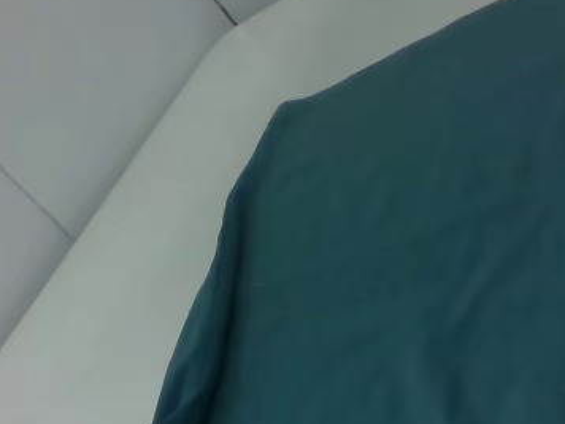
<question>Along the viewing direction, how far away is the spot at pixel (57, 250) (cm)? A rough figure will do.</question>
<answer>100</answer>
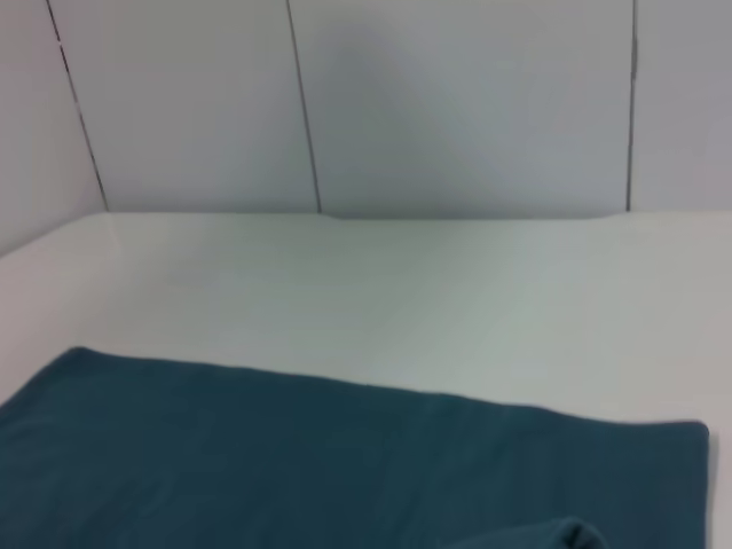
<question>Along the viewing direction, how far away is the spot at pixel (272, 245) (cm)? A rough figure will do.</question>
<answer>85</answer>
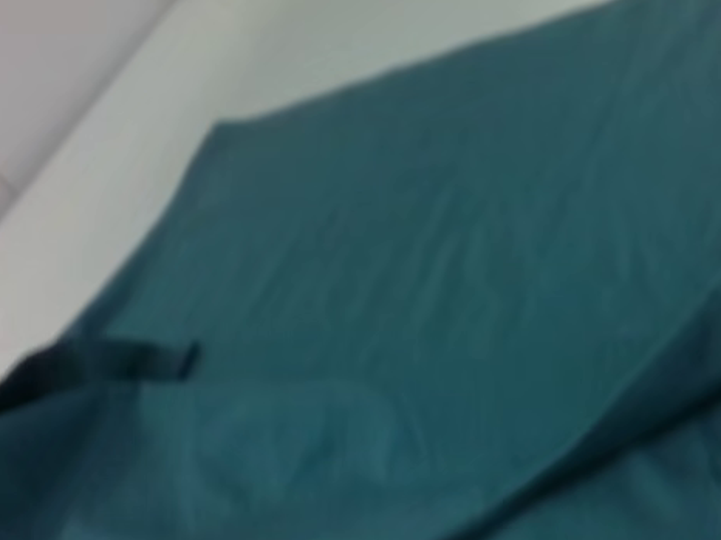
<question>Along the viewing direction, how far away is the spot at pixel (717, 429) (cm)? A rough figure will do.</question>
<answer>29</answer>
